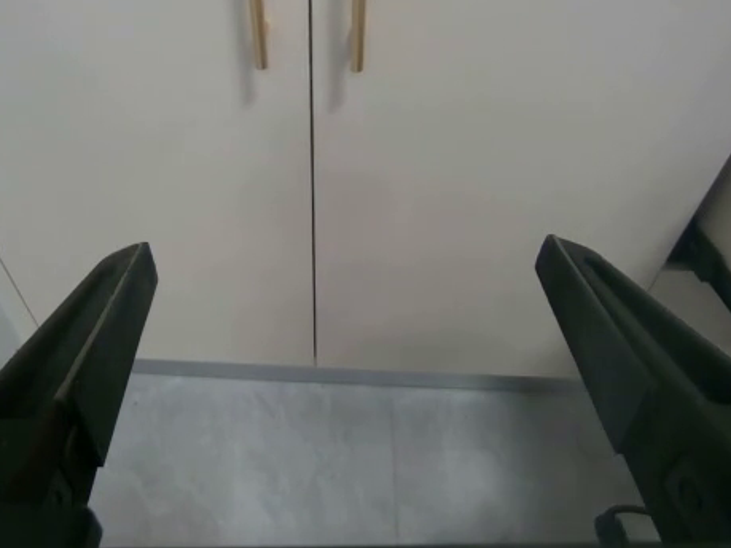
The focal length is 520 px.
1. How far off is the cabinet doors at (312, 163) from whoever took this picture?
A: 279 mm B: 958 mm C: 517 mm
C
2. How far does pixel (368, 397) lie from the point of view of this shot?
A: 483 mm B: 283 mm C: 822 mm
C
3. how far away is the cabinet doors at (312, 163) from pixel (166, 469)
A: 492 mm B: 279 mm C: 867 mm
A
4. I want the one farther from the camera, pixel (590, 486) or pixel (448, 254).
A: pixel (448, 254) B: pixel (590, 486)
B
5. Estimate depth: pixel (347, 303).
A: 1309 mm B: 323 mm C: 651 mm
C
